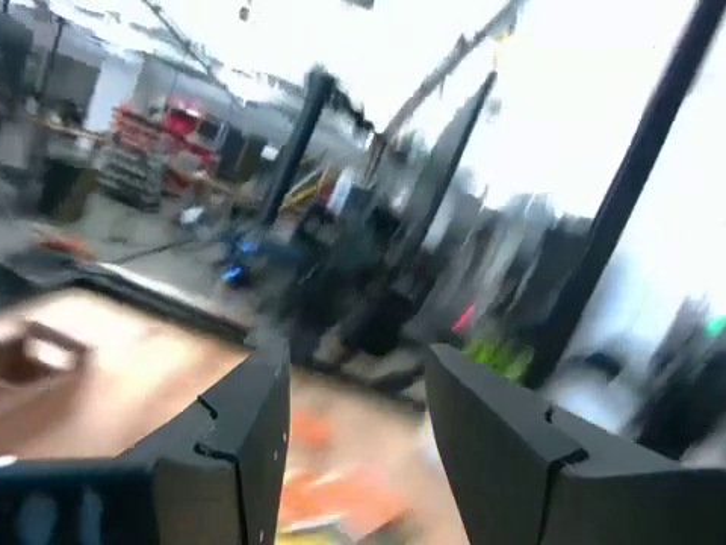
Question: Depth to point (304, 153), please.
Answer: 1.142 metres

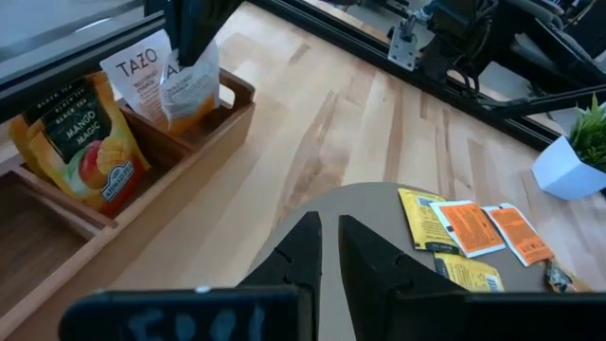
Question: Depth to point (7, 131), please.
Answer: 0.234 metres

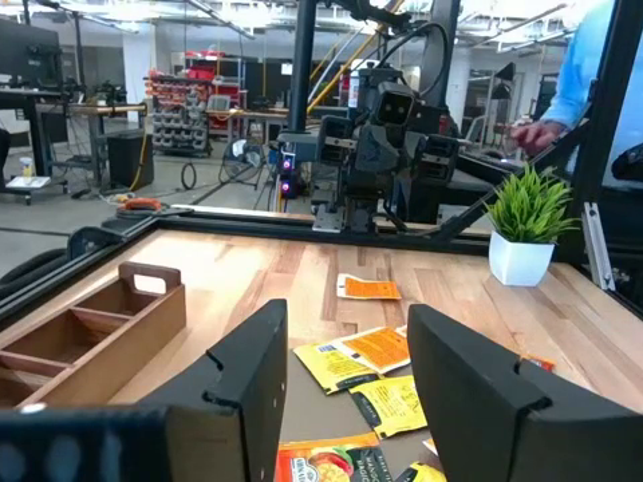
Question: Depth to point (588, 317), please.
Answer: 0.515 metres

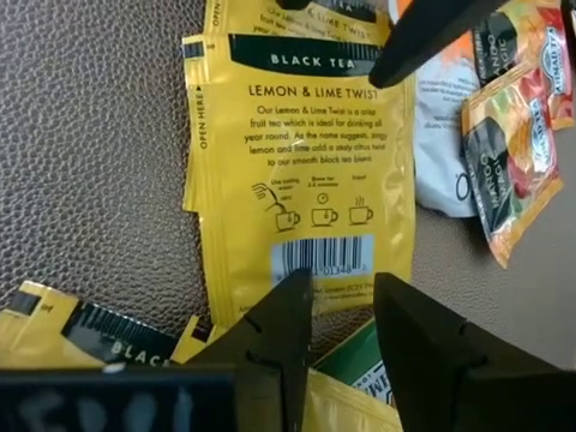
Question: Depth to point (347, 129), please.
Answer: 0.096 metres

